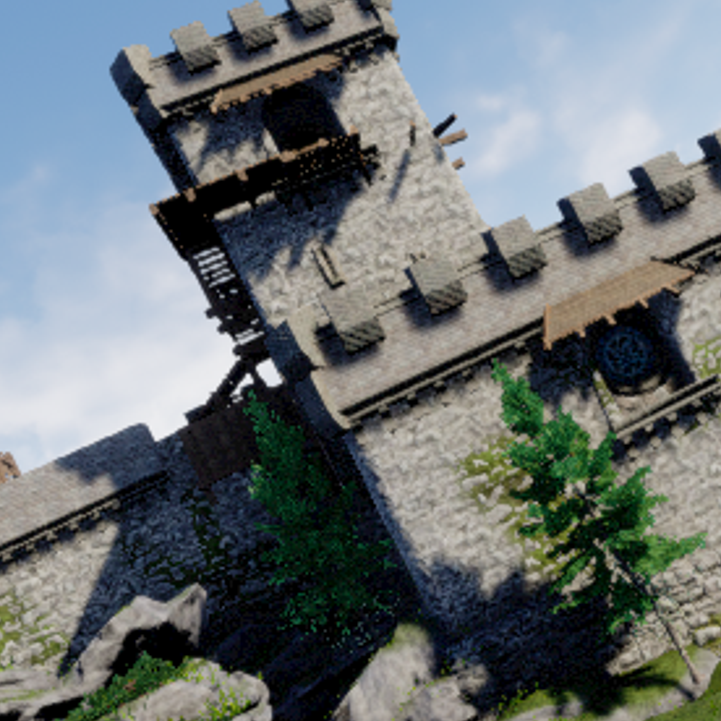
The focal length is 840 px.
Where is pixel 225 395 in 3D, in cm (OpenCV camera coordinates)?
(-625, 192, 4365)

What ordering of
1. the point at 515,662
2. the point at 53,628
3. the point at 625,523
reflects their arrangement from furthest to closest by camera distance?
the point at 53,628 > the point at 515,662 > the point at 625,523

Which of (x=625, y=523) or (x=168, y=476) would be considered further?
(x=168, y=476)

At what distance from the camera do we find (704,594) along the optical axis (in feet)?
79.6

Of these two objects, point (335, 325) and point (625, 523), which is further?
point (335, 325)

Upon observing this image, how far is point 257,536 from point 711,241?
24039 millimetres

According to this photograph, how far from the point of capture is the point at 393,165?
119 feet

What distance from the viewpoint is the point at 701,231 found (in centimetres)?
2822

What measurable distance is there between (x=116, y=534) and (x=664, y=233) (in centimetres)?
2756

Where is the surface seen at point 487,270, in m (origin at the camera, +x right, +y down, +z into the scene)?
(4.41, -3.00, 28.37)

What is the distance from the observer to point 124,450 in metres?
41.1

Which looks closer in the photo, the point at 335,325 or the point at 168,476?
the point at 335,325

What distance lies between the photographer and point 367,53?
3796cm

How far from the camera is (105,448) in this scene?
41192 millimetres

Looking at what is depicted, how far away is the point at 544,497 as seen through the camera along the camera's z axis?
23.3 metres

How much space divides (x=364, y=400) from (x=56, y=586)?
20.5 meters

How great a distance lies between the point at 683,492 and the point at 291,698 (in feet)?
57.2

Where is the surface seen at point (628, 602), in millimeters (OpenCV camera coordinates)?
(7086, 6411, 20791)

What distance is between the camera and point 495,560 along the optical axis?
2579 centimetres

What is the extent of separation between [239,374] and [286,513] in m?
11.9

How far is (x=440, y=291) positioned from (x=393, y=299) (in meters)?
1.63

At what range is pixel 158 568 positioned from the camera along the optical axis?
39786mm

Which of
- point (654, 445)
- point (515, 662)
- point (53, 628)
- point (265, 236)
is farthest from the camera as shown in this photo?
point (53, 628)
